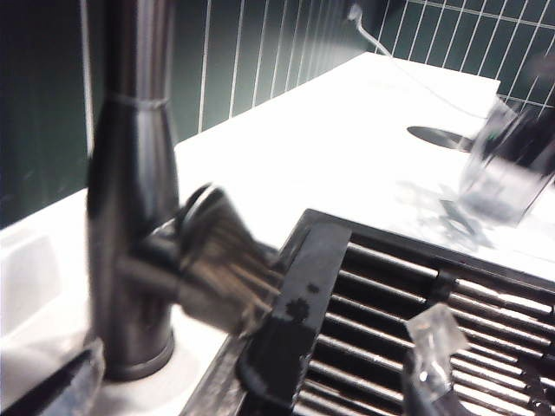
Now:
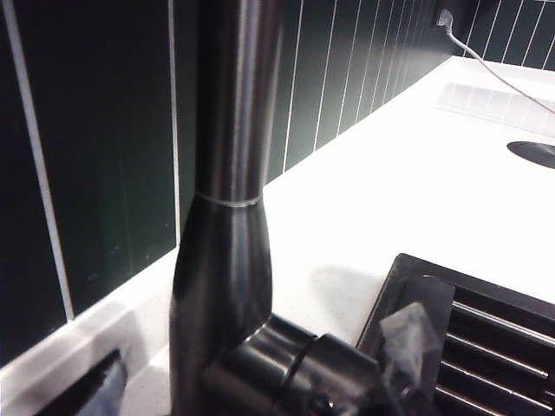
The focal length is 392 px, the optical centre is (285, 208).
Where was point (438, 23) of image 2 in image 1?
[348, 17]
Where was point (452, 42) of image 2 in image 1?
[363, 38]
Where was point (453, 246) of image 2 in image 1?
[353, 204]
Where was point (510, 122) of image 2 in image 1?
[412, 110]
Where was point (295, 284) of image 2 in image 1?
hidden
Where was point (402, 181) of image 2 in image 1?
[315, 154]
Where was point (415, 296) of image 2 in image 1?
[318, 239]
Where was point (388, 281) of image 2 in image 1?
[295, 229]
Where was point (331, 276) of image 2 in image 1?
hidden
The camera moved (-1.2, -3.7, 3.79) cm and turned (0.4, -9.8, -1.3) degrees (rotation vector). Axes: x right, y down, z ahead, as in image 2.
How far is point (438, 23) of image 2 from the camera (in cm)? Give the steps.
Same point in image 1: (348, 17)
Lens distortion: small
Corrected for the turn = (348, 17) rotated by (-0.4, 9.8, 1.3) degrees = (424, 14)
Disparity in x = 424 - 438 = -14 px
Pixels from centre = 424 - 285 = 139 px
Depth = (focal length * move right - pixels from centre * move ahead) / disparity = (392 * (-1.2) - 139 * 3.79) / (-14) = (-470.4 - 526.81) / (-14) = -997.21 / (-14) = 71.2 cm
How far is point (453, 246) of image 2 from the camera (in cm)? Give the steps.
Same point in image 1: (353, 204)
Lens distortion: small
Corrected for the turn = (353, 204) rotated by (-0.4, 9.8, 1.3) degrees = (425, 209)
Disparity in y = 209 - 246 = -37 px
Pixels from centre = 209 - 208 = 1 px
Depth = (focal length * move down - pixels from centre * move ahead) / disparity = (392 * (-3.7) - 1 * 3.79) / (-37) = (-1450.4 - 3.79) / (-37) = -1454.19 / (-37) = 39.3 cm
